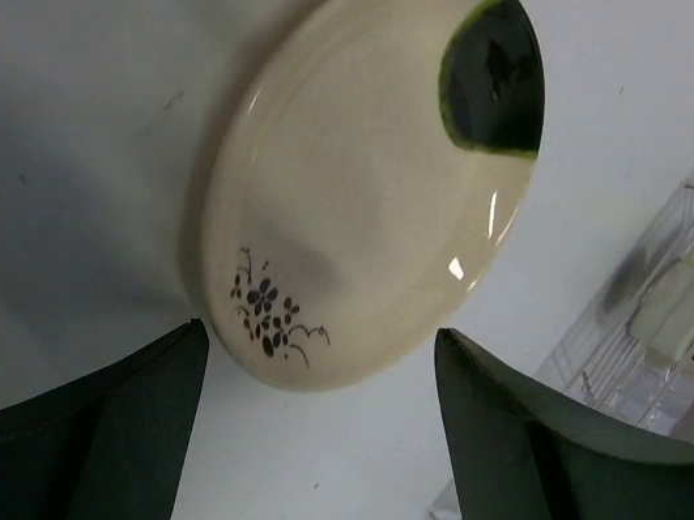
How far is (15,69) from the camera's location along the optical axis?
0.335 feet

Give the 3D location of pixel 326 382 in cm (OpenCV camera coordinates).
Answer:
(-0.8, 4.8, 20.0)

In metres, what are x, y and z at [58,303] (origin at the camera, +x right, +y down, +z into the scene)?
(-0.075, 0.011, 0.130)

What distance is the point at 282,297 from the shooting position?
0.180 metres

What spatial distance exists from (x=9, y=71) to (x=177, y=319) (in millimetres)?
80

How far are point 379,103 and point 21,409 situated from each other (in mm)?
132

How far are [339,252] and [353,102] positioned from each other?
5.5cm

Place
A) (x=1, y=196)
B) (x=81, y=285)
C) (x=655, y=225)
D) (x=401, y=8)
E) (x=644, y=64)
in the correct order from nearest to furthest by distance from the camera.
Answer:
(x=1, y=196)
(x=81, y=285)
(x=401, y=8)
(x=644, y=64)
(x=655, y=225)

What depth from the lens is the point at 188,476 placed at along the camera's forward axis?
19.6 cm

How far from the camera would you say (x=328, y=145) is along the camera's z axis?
164 mm

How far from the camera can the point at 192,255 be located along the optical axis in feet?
0.492

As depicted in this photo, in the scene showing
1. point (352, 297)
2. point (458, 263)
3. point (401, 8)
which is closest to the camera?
point (401, 8)

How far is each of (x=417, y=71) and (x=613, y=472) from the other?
0.148 meters

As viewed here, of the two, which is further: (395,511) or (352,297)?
(395,511)

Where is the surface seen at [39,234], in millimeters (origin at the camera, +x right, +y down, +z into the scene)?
(-73, -6, 119)

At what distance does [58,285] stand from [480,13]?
0.148 meters

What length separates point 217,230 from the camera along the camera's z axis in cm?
14.9

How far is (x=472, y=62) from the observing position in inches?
7.08

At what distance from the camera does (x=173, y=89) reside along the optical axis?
0.408ft

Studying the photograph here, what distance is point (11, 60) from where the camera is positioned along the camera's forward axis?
10.1 cm

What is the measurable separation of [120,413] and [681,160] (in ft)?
1.459

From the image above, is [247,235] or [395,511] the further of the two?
[395,511]

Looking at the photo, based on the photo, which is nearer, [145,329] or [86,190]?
[86,190]
